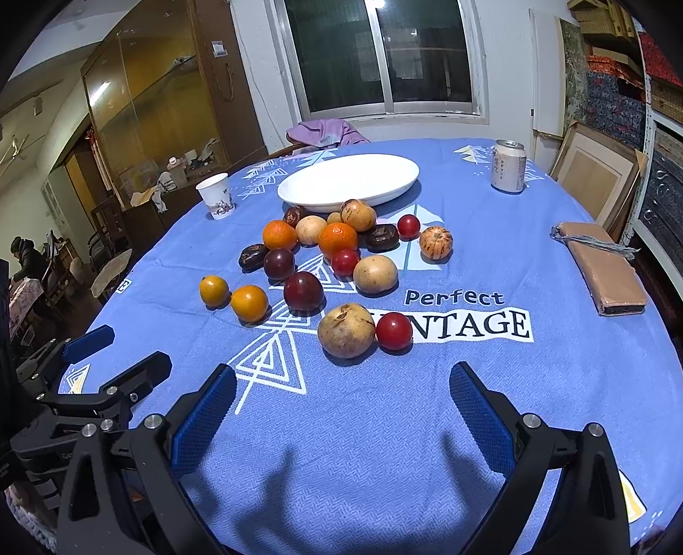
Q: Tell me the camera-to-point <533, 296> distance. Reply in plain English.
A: Maybe 21.8 cm.
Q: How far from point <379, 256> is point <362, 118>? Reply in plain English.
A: It comes to 147.5 cm.
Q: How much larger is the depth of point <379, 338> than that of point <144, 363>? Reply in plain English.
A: My estimate is 9.1 cm.
